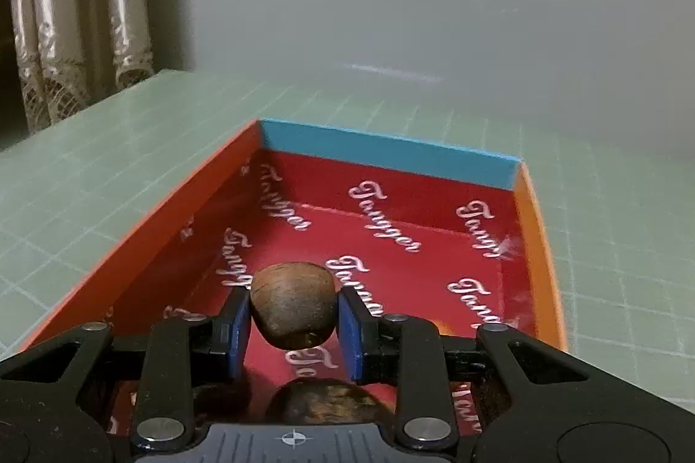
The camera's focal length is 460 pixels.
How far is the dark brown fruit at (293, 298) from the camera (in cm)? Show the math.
True size ≈ 2.8 cm
Endpoints: (293, 262), (293, 349)
Size in the image = 349 - 262 = 87 px
Depth = focal length × true size / size in the image = 460 × 2.8 / 87 = 14.8 cm
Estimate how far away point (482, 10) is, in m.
0.447
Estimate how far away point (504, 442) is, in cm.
5.4
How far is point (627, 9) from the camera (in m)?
0.363
